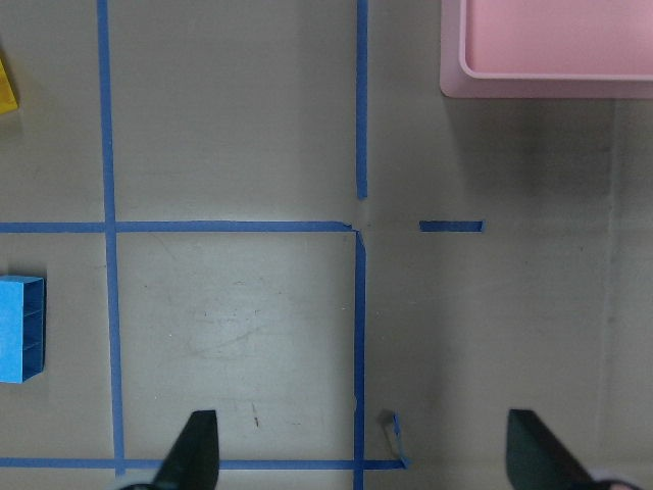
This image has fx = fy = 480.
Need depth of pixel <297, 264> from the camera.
46.4 centimetres
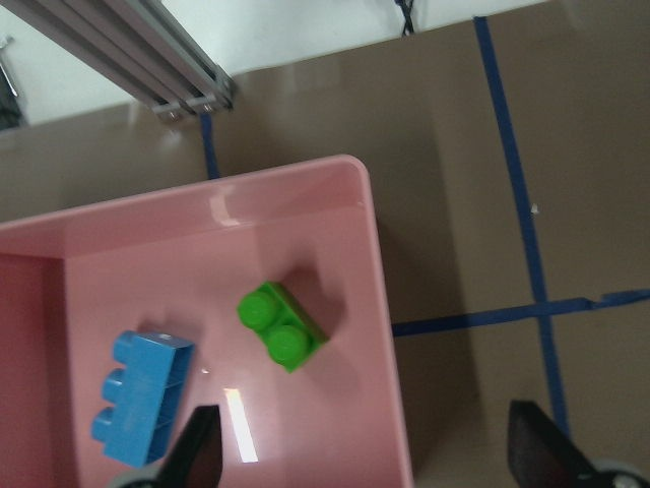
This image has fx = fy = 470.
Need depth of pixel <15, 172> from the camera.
43.9 centimetres
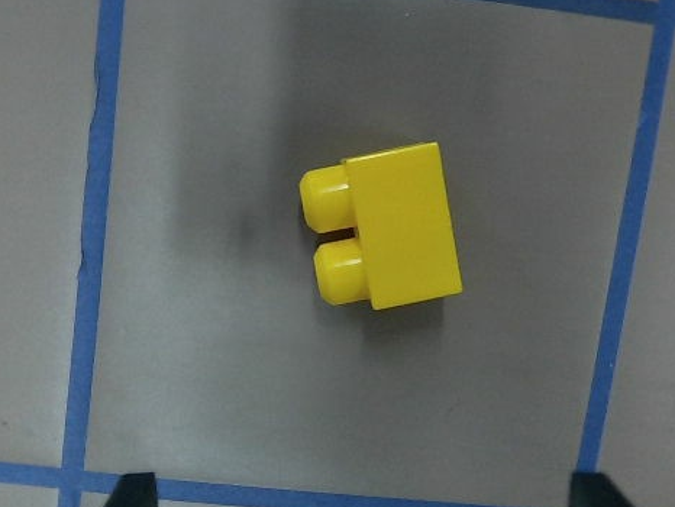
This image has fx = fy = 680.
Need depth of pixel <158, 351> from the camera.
31.1 centimetres
